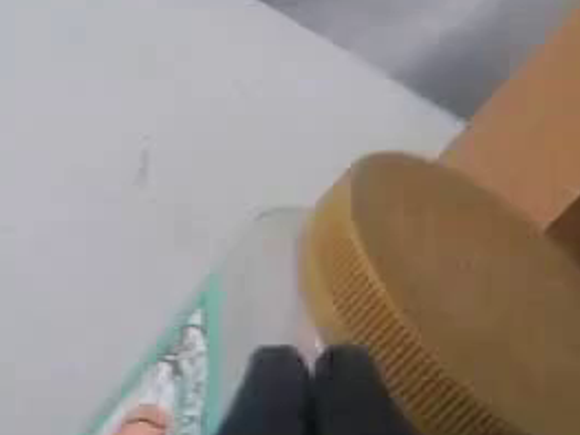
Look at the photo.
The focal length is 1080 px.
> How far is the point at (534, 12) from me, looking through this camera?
I'd say 31.7 inches.
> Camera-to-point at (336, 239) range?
About 9.2 inches from the camera.
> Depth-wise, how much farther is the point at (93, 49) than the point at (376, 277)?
Something like 14.1 inches.
